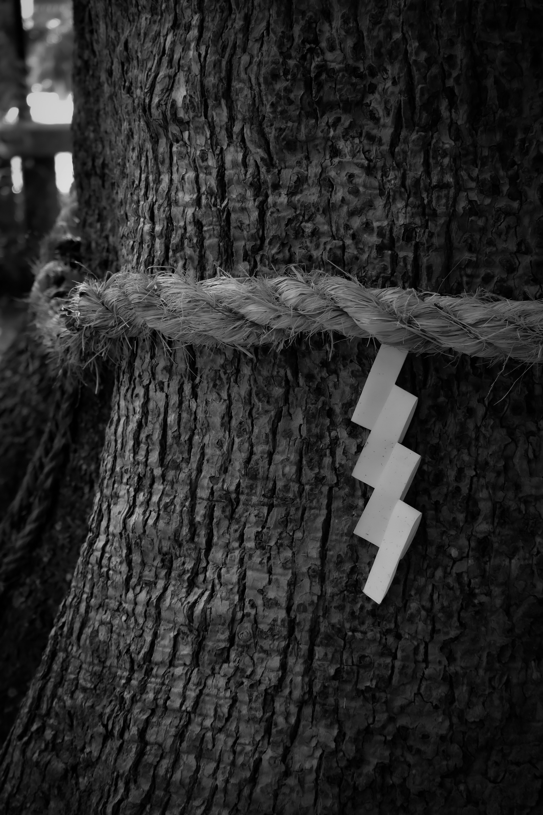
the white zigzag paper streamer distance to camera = 1.2 metres
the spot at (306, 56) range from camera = 1.2 metres
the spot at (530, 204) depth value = 1.2 metres
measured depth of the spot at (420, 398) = 1.3 metres
